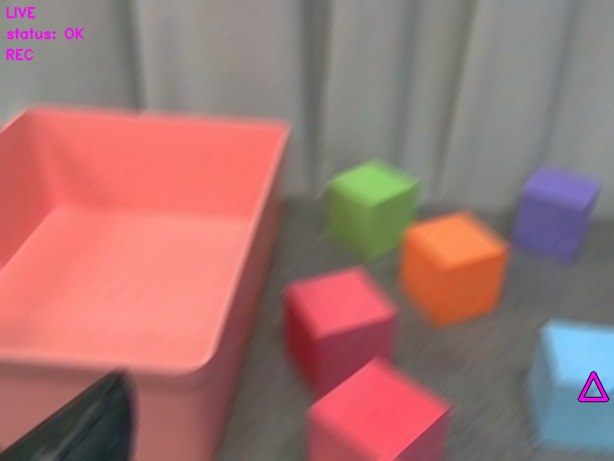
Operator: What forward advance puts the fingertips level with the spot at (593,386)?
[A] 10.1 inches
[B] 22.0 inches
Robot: [A] 10.1 inches
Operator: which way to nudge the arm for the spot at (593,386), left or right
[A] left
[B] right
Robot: [B] right
